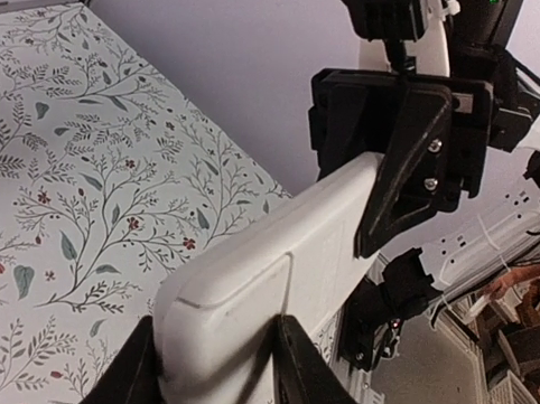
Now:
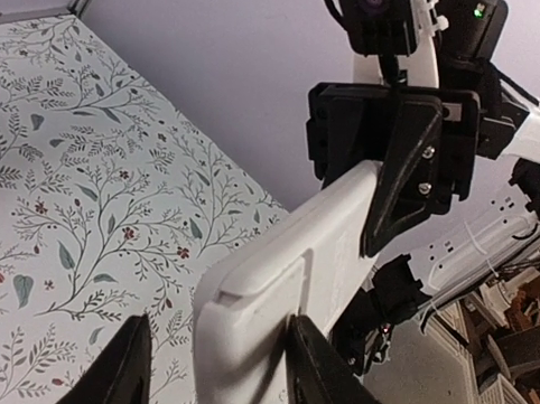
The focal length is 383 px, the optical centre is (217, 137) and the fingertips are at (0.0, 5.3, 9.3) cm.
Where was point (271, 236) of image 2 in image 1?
[247, 236]
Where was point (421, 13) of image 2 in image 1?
out of view
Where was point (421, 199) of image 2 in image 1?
[427, 196]
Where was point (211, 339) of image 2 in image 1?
[178, 341]
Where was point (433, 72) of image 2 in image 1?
[443, 59]
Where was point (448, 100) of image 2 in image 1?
[459, 90]
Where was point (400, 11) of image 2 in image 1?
out of view
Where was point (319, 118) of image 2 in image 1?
[321, 105]
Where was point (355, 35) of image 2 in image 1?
[358, 18]
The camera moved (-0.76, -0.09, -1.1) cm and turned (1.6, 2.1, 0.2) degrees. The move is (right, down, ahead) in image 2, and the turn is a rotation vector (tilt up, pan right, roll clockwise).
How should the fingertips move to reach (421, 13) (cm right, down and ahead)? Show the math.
Same point in image 1: out of view, so can't triangulate
Depth: about 16.5 cm
Right of the camera: about 10.2 cm
Down from the camera: about -6.1 cm
Offset = (right, down, depth) - fingertips = (10.2, -6.1, 16.5) - (0.0, 5.3, 9.3) = (10.2, -11.4, 7.2) cm
If I closed now, would that point be between the fingertips? no
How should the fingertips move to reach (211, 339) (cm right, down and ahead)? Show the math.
Same point in image 1: (178, 341)
Lens distortion: large, but it has little effect on this depth
With the camera's turn undone = (178, 341) rotated by (-1.6, -2.1, -0.2) degrees = (164, 356)
Parallax in x = 164 - 211 = -47 px
Pixels from centre = 164 - 217 = -53 px
Depth = (focal length * move right - pixels from centre * move ahead) / parallax = (383 * (-0.76) - (-53) * (-1.1)) / (-47) = (-291.08 - 58.3) / (-47) = -349.38 / (-47) = 7.4 cm
Right of the camera: about -0.1 cm
Down from the camera: about 4.3 cm
Offset = (right, down, depth) - fingertips = (-0.1, 4.3, 7.4) - (0.0, 5.3, 9.3) = (-0.1, -1.0, -1.9) cm
If I closed now, would that point be between the fingertips? maybe
